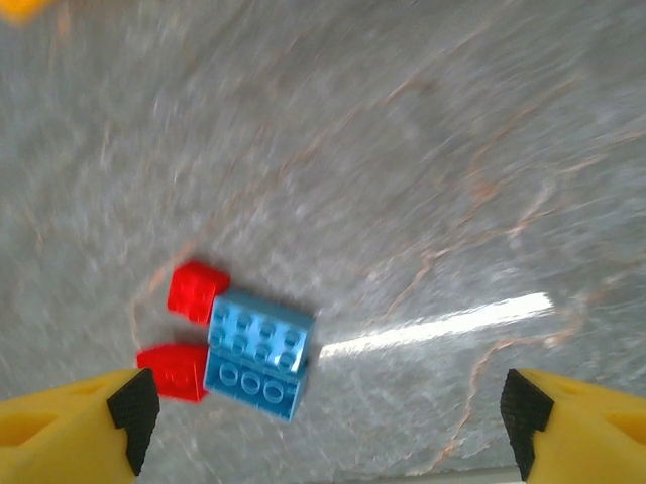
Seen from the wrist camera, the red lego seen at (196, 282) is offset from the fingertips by 8.4 cm left.
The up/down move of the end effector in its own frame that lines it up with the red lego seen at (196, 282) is 6.3 cm down.
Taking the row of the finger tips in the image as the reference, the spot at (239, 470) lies below it.
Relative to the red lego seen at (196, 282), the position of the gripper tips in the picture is lower.
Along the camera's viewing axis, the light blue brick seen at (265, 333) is 24.4 cm out.
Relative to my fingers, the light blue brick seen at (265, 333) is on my left.
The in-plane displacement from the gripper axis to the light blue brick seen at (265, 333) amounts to 3.8 cm left and 8.7 cm down.
